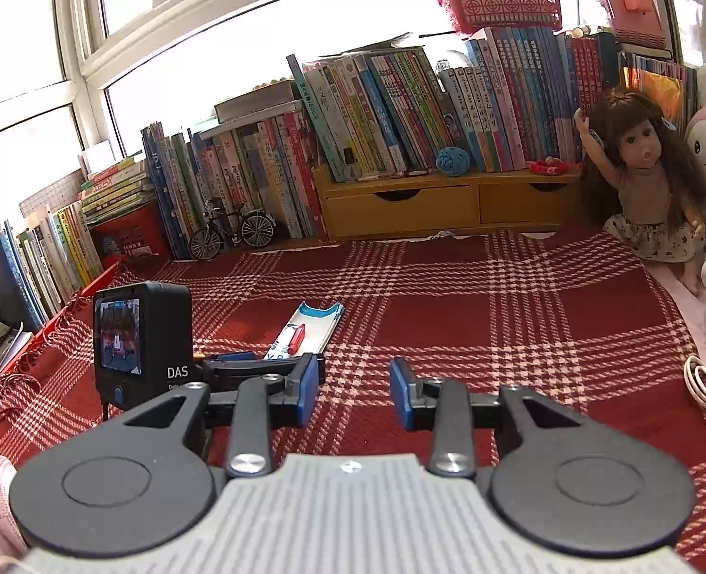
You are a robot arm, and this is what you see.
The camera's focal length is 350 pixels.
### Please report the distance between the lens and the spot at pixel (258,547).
3 centimeters

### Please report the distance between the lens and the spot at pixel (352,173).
57 centimeters

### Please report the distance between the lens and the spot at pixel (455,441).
6 centimeters

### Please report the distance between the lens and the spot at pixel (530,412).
7 centimeters

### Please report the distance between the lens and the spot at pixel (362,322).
38 centimeters

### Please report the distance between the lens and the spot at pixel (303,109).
52 centimeters

